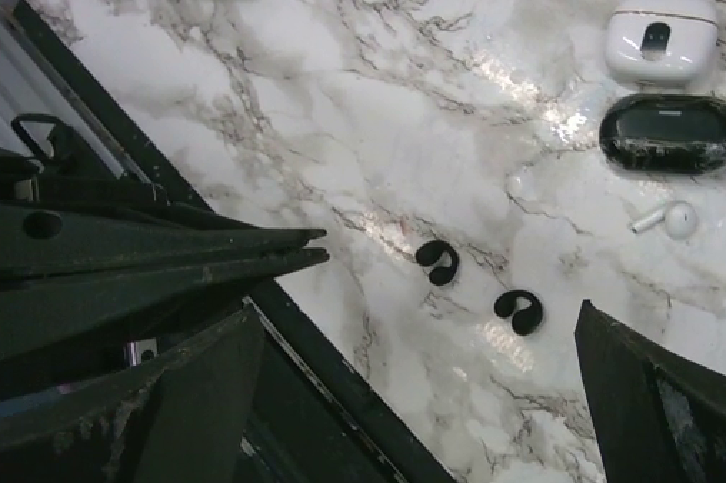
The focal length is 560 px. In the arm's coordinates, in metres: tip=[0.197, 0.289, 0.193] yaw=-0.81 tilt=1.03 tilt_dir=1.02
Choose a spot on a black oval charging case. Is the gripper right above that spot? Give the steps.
Black oval charging case: pixel (653, 132)
Going straight down, the gripper lands at: (554, 315)
Error right in the image ≈ 0.058 m
Error up in the image ≈ 0.088 m
Image right, in the arm's axes = (cos(yaw), sin(yaw)) = (cos(-0.81), sin(-0.81)) = (0.689, -0.724)
Image up, in the arm's axes = (-sin(yaw), cos(yaw)) = (0.724, 0.689)
Move = error right × image right + error up × image up = 0.058 × (0.689, -0.724) + 0.088 × (0.724, 0.689) = (0.104, 0.019) m
Goal = tip + move = (0.197, 0.289) + (0.104, 0.019) = (0.301, 0.308) m
Length of the move = √(0.104² + 0.019²) = 0.106 m
Lined up (within 0.02 m)? 0.106 ≥ 0.02, so no
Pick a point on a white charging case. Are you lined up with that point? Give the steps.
White charging case: pixel (662, 35)
Going straight down, the gripper lands at: (554, 315)
Error right in the image ≈ 0.065 m
Error up in the image ≈ 0.137 m
Image right, in the arm's axes = (cos(yaw), sin(yaw)) = (cos(-0.81), sin(-0.81)) = (0.689, -0.724)
Image up, in the arm's axes = (-sin(yaw), cos(yaw)) = (0.724, 0.689)
Move = error right × image right + error up × image up = 0.065 × (0.689, -0.724) + 0.137 × (0.724, 0.689) = (0.144, 0.047) m
Goal = tip + move = (0.197, 0.289) + (0.144, 0.047) = (0.341, 0.336) m
Length of the move = √(0.144² + 0.047²) = 0.151 m
Lined up (within 0.02 m)? 0.151 ≥ 0.02, so no
